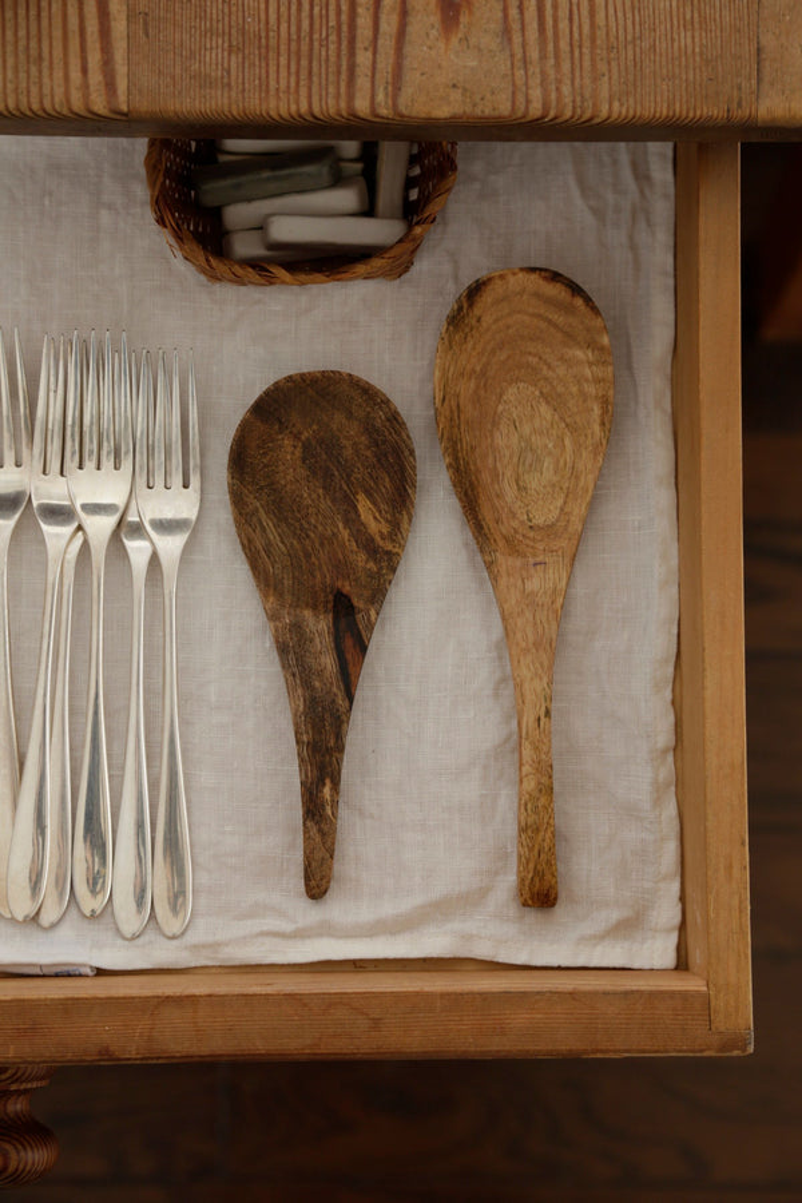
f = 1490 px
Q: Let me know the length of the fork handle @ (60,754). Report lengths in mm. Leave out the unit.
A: 136
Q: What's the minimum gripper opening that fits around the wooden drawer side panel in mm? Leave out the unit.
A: 20
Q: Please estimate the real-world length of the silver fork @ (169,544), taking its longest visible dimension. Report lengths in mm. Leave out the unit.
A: 207
